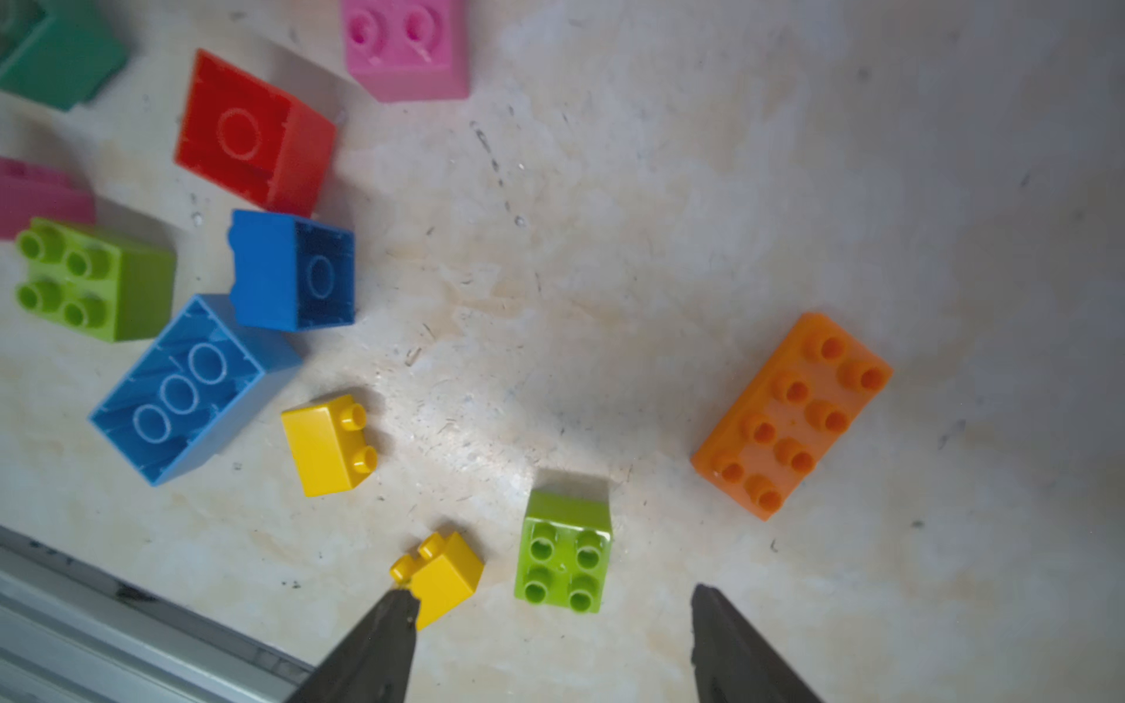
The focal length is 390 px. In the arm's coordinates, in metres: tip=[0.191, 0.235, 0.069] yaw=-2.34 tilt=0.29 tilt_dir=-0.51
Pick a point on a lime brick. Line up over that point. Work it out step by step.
Lime brick: pixel (562, 550)
Going straight down, the gripper lands at: (567, 500)
Error right in the picture ≈ -0.001 m
Error up in the picture ≈ -0.015 m
Picture right, in the arm's axes = (cos(yaw), sin(yaw)) = (cos(-2.34), sin(-2.34)) = (-0.696, -0.718)
Picture up, in the arm's axes = (-sin(yaw), cos(yaw)) = (0.718, -0.696)
Move = error right * picture right + error up * picture up = -0.001 * (-0.696, -0.718) + (-0.015) * (0.718, -0.696) = (-0.010, 0.011) m
New position = tip + move = (0.191, 0.235) + (-0.010, 0.011) = (0.181, 0.246) m
Length of the move = sqrt((-0.010)^2 + 0.011^2) = 0.015 m
Lined up before moving (within 0.02 m)? 0.015 < 0.02, so yes
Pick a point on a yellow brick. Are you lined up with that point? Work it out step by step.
Yellow brick: pixel (439, 576)
Going straight down, the gripper lands at: (567, 500)
Error right in the picture ≈ -0.047 m
Error up in the picture ≈ -0.030 m
Picture right, in the arm's axes = (cos(yaw), sin(yaw)) = (cos(-2.34), sin(-2.34)) = (-0.696, -0.718)
Picture up, in the arm's axes = (-sin(yaw), cos(yaw)) = (0.718, -0.696)
Move = error right * picture right + error up * picture up = -0.047 * (-0.696, -0.718) + (-0.030) * (0.718, -0.696) = (0.011, 0.055) m
New position = tip + move = (0.191, 0.235) + (0.011, 0.055) = (0.202, 0.290) m
Length of the move = sqrt(0.011^2 + 0.055^2) = 0.056 m
Lined up (within 0.02 m)? 0.056 >= 0.02, so no
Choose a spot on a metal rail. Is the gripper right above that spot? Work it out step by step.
Metal rail: pixel (91, 639)
Going straight down, the gripper lands at: (567, 500)
Error right in the picture ≈ -0.225 m
Error up in the picture ≈ -0.083 m
Picture right, in the arm's axes = (cos(yaw), sin(yaw)) = (cos(-2.34), sin(-2.34)) = (-0.696, -0.718)
Picture up, in the arm's axes = (-sin(yaw), cos(yaw)) = (0.718, -0.696)
Move = error right * picture right + error up * picture up = -0.225 * (-0.696, -0.718) + (-0.083) * (0.718, -0.696) = (0.097, 0.219) m
New position = tip + move = (0.191, 0.235) + (0.097, 0.219) = (0.288, 0.454) m
Length of the move = sqrt(0.097^2 + 0.219^2) = 0.240 m
Lined up (within 0.02 m)? 0.240 >= 0.02, so no
